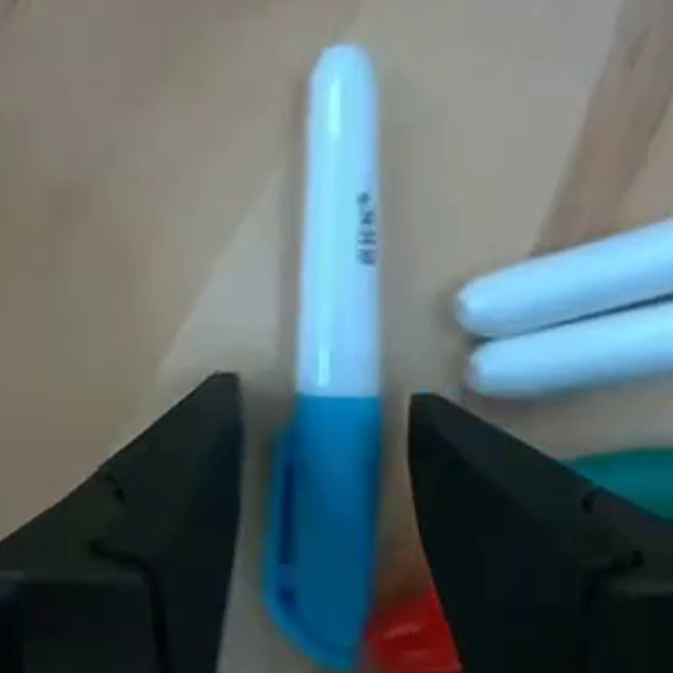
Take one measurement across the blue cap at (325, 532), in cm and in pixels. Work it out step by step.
True size ~ 1.5 cm
Opposite edges: (269, 529), (373, 535)
Apparent size = sqrt((373 - 269)**2 + (535 - 529)**2) = 104 px
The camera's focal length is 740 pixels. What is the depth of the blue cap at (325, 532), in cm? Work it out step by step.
Depth = focal length * true size / apparent size = 740 * 1.5 / 104 = 10.7 cm
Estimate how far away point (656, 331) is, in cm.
11.3
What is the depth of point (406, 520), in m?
0.11
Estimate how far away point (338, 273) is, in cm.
10.4
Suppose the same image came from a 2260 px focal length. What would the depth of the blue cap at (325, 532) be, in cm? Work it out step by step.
Depth = focal length * true size / apparent size = 2260 * 1.5 / 104 = 32.6 cm
